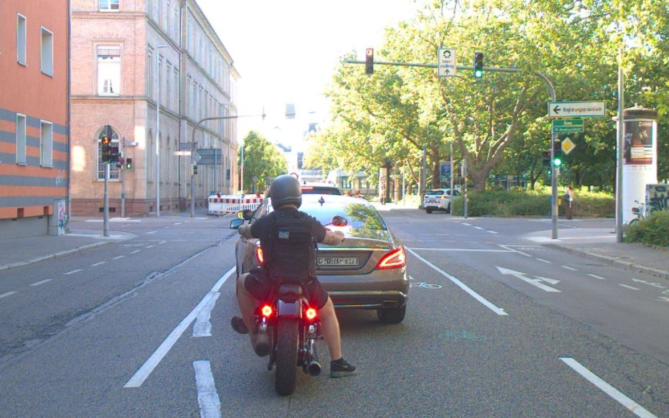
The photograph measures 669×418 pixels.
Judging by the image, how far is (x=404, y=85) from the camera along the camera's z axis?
60.4 metres

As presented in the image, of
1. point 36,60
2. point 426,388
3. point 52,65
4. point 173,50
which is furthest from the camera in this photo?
point 173,50

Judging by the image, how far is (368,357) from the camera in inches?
331

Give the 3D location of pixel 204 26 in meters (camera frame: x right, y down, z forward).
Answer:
(-9.89, -13.24, 69.69)

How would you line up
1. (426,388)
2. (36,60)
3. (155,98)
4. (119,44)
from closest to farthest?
(426,388), (36,60), (119,44), (155,98)

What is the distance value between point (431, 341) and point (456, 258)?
11.9 m

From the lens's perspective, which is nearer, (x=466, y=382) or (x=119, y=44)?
(x=466, y=382)

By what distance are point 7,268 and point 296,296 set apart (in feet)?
41.8

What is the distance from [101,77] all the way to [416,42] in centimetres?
1739

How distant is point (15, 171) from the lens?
2566 centimetres

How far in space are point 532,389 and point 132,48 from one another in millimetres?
43519

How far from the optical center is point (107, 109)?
48022 mm

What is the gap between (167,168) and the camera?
5503cm

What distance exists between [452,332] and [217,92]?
234 feet

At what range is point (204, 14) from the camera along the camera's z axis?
2592 inches

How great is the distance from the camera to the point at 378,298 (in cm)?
967

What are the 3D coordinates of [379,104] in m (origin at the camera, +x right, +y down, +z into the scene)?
(3.49, -7.72, 71.20)

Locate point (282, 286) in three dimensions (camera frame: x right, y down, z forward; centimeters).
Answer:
(-40, 57, 707)

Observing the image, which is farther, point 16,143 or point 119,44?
point 119,44

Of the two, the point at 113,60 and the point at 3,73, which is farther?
the point at 113,60

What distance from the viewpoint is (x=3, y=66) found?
80.8 ft

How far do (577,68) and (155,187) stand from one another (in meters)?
24.2

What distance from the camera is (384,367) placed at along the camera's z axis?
7983 millimetres
